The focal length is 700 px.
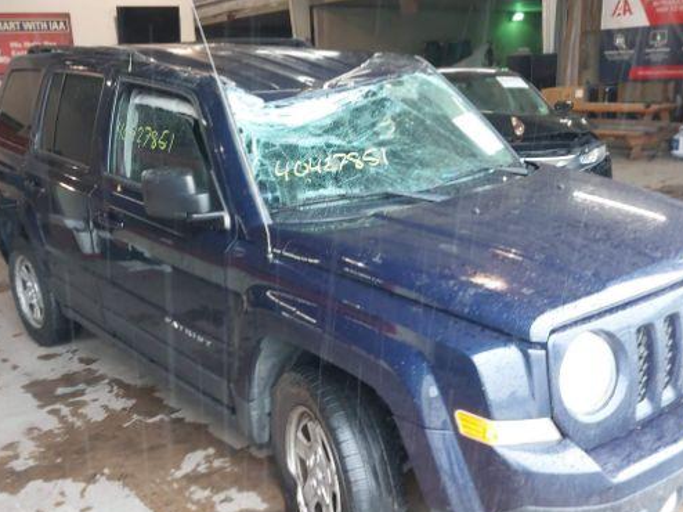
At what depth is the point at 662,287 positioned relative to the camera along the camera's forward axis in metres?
2.16

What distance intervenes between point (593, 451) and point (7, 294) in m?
5.50

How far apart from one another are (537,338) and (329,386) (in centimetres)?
76

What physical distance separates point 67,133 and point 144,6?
11233mm

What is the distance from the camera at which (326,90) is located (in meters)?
3.07

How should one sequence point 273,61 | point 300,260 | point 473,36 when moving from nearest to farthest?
point 300,260
point 273,61
point 473,36

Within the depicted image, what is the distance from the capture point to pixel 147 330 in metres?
3.39

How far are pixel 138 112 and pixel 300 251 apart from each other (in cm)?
139

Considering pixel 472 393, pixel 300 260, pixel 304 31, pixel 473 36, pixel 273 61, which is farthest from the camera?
pixel 473 36

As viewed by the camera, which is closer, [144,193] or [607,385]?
[607,385]

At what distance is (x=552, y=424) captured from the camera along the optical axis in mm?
1934

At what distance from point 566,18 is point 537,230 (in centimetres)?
1196

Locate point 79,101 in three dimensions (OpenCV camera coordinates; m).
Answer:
(-1.42, -0.83, 3.76)

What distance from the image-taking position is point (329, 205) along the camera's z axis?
276cm

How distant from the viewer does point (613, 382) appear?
2.04 metres

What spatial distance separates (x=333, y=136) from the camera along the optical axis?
2969mm

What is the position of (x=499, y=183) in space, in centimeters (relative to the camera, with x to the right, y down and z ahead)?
(69, -31, 305)

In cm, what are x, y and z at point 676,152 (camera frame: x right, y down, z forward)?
(506, -156, 1070)

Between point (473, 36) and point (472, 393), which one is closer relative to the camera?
point (472, 393)

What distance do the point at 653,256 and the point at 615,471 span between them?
2.31 feet

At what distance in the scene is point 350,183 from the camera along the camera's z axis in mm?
2880

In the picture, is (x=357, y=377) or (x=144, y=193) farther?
(x=144, y=193)

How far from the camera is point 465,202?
9.05 ft
